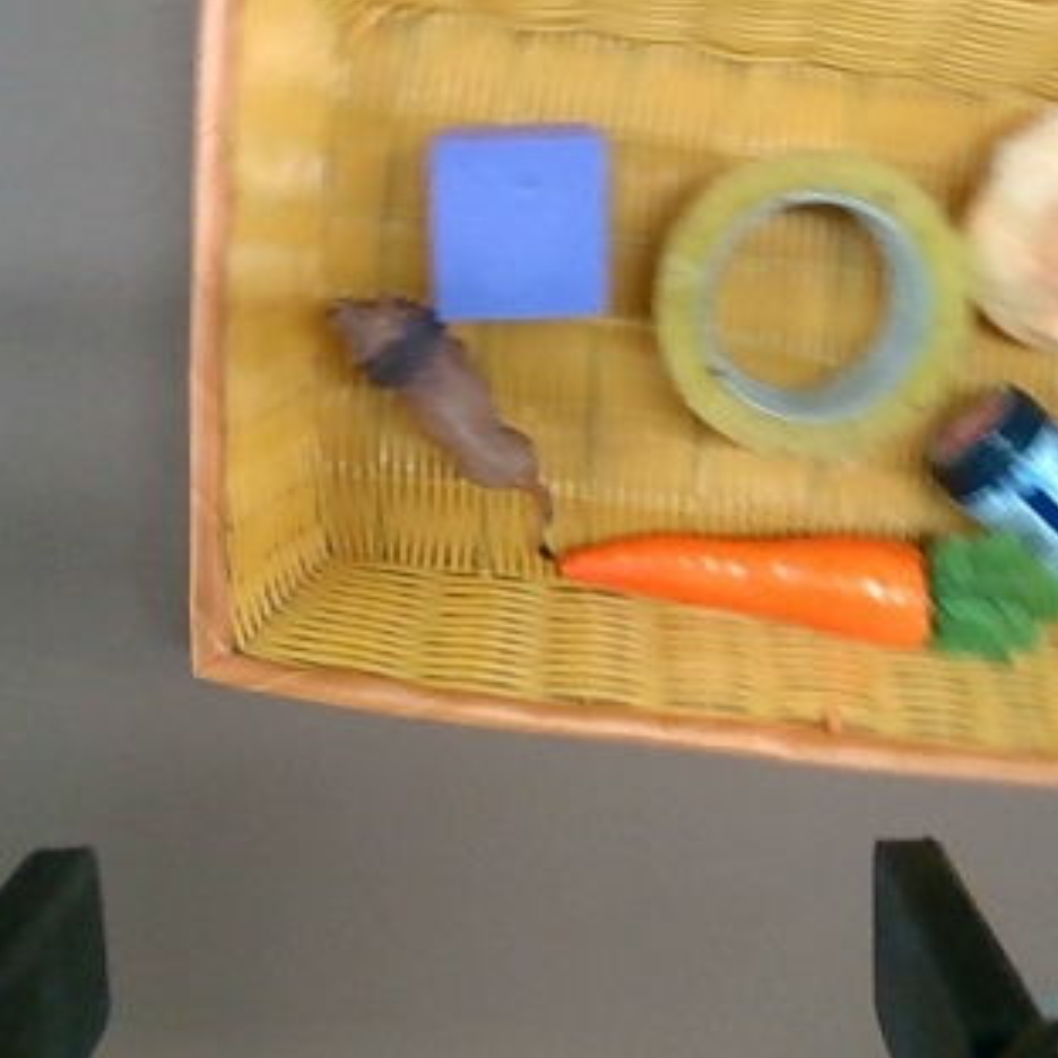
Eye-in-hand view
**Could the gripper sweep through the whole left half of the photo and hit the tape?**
No.

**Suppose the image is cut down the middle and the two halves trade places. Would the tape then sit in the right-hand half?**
No.

